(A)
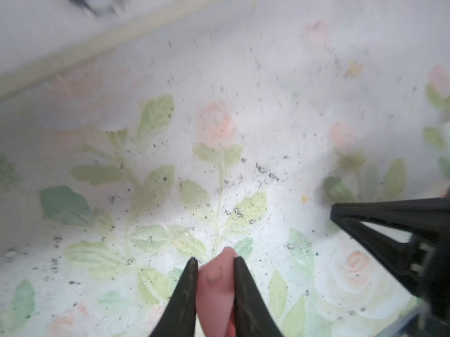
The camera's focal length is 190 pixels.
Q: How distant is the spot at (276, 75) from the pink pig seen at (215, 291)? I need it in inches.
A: roughly 8.6 in
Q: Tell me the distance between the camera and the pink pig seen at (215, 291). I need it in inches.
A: roughly 3.3 in
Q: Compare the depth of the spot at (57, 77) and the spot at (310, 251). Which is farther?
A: the spot at (310, 251)
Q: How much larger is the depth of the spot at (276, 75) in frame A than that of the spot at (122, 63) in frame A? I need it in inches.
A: roughly 1.5 in
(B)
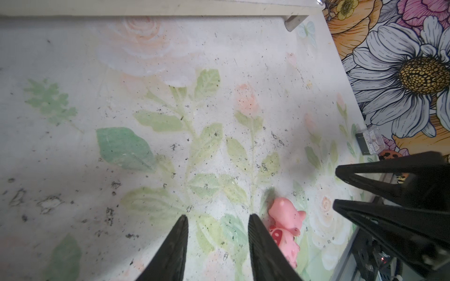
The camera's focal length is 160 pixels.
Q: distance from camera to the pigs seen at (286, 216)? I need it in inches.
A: roughly 7.3 in
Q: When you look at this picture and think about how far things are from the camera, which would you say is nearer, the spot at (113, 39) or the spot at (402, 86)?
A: the spot at (113, 39)
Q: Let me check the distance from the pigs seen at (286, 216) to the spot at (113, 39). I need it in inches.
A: roughly 10.0 in
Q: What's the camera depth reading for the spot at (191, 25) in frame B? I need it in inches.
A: roughly 8.0 in
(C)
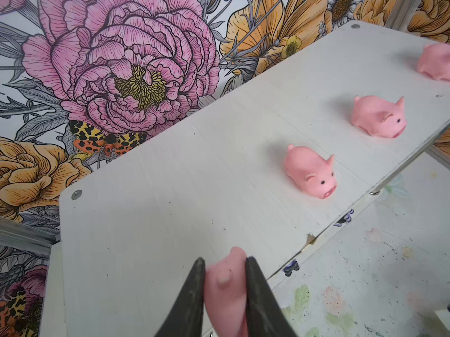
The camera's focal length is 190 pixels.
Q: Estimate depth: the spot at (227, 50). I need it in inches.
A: roughly 16.5 in
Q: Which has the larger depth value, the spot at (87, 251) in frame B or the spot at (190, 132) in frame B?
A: the spot at (190, 132) in frame B
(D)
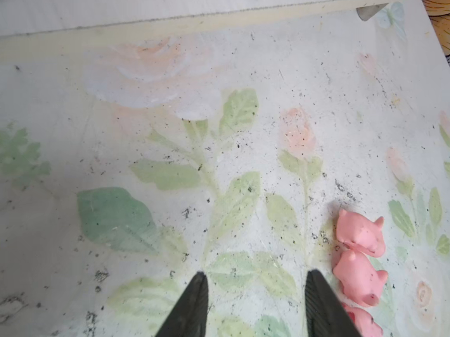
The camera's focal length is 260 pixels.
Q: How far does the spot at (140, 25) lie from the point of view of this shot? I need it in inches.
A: roughly 5.0 in
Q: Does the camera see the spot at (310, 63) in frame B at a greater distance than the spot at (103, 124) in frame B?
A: yes
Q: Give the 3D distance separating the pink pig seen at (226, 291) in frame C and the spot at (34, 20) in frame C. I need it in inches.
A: roughly 17.0 in
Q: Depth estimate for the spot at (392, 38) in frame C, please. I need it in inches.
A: roughly 10.5 in
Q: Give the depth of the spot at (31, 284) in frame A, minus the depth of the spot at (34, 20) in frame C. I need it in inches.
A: -4.6 in
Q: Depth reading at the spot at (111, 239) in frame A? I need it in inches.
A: roughly 7.0 in
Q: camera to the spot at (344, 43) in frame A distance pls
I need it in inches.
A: roughly 9.8 in
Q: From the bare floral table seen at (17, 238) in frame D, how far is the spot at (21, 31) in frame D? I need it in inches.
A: roughly 3.7 in
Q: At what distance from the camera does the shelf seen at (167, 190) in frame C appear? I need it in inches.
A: roughly 7.9 in
